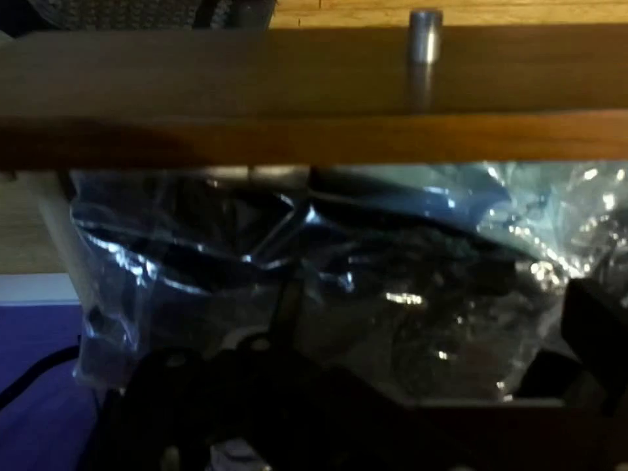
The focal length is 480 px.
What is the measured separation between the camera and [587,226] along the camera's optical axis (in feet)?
0.598

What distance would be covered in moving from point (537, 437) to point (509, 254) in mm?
109

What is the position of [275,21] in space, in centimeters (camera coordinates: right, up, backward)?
(-5.9, 33.6, -76.2)

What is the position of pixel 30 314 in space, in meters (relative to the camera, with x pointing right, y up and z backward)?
(-0.566, -0.158, -1.000)

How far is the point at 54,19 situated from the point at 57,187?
2.167ft

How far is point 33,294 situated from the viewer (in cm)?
104.0

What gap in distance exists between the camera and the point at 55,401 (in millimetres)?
804

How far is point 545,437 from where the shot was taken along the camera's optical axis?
0.085m

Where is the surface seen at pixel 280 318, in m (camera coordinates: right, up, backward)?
(-0.009, -0.022, -0.131)

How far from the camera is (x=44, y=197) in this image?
0.195 metres

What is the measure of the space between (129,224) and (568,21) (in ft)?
2.563

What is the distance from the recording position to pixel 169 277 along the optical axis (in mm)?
185

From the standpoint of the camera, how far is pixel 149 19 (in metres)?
0.726

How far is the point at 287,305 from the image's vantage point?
0.450 ft

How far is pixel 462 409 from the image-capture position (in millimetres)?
94

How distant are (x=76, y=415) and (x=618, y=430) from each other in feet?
2.818

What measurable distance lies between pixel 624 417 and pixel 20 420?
0.910m
